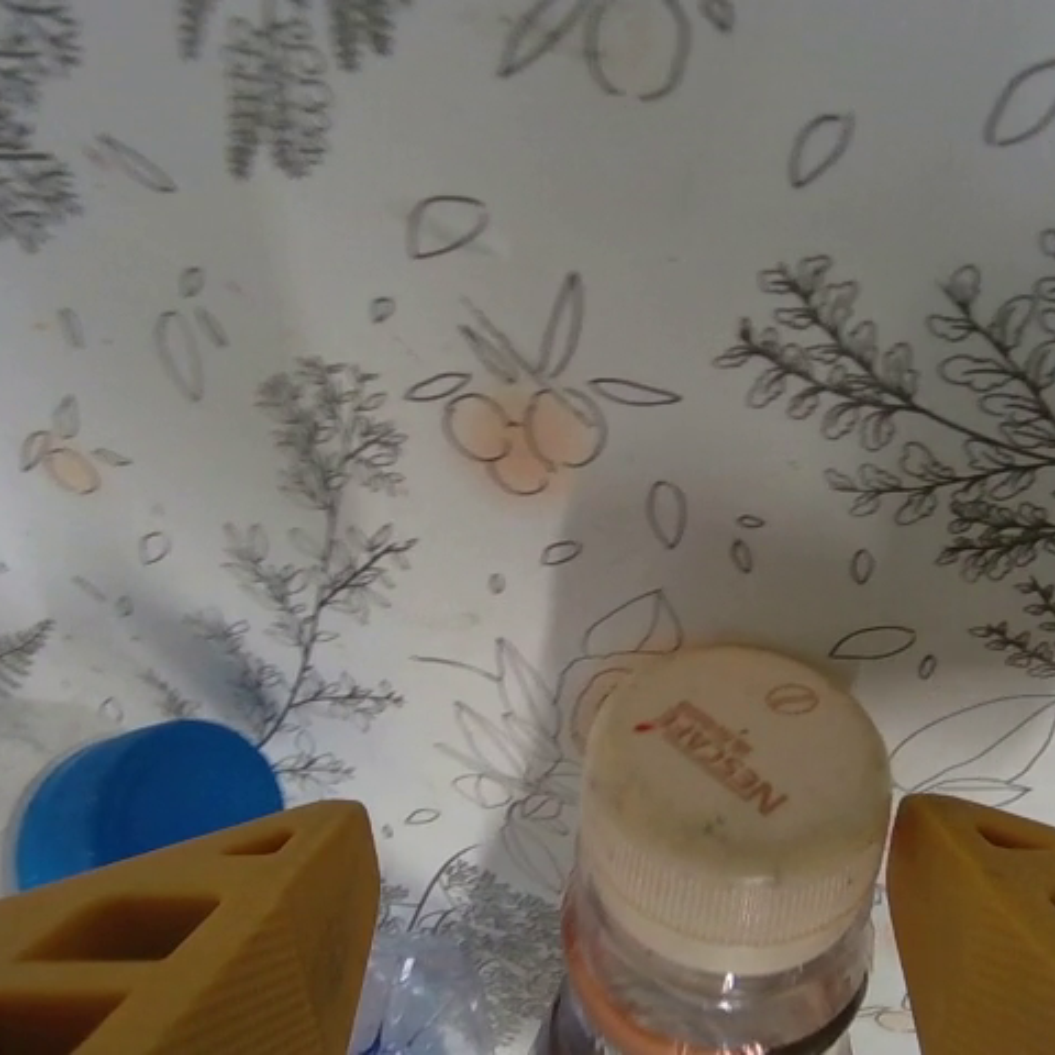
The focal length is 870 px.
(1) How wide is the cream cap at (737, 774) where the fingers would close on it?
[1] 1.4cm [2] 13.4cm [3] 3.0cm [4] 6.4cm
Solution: 3
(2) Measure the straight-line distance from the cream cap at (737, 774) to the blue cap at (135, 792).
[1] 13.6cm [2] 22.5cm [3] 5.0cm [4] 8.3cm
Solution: 4
